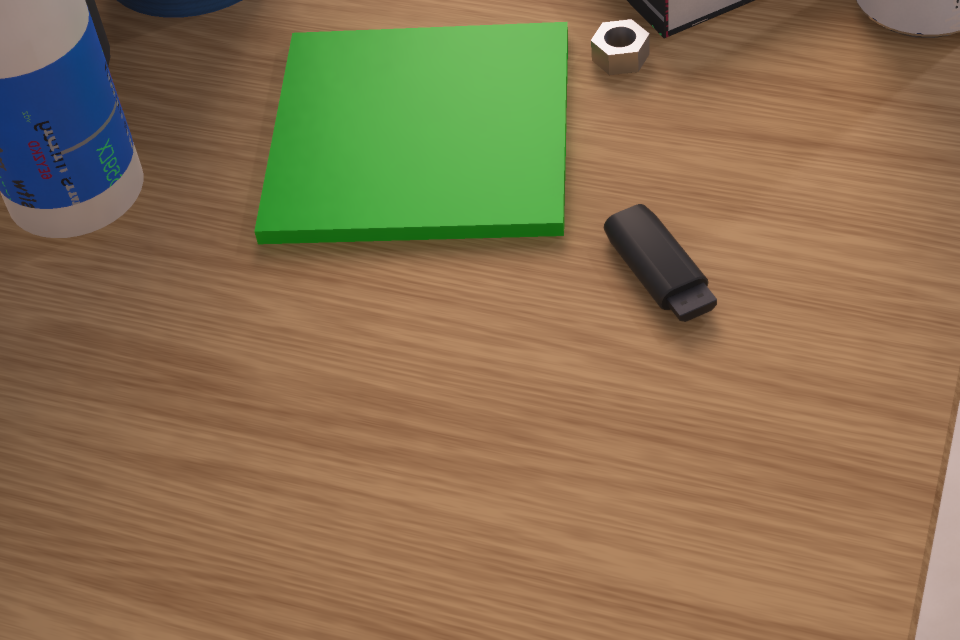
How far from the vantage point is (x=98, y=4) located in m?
0.678

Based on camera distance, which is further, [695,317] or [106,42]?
[106,42]

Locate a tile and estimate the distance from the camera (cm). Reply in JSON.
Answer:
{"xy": [419, 135], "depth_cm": 59.8}

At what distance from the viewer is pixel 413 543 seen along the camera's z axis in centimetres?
49.0

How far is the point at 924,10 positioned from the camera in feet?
1.979

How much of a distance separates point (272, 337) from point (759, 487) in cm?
17.0

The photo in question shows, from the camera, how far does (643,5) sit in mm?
636

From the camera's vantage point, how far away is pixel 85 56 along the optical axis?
0.547 m

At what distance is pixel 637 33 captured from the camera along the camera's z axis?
2.029ft

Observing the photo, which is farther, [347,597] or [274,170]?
[274,170]

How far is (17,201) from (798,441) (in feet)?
0.932

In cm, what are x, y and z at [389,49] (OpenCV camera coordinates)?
(-3.5, -10.4, 63.1)

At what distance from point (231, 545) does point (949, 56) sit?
0.322 metres

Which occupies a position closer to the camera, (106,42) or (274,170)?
(274,170)

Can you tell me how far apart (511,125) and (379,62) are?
6.5 cm

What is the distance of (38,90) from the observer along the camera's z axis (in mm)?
539

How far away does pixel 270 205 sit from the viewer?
58.1cm

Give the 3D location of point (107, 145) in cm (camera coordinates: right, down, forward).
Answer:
(-13.0, -6.1, 57.2)
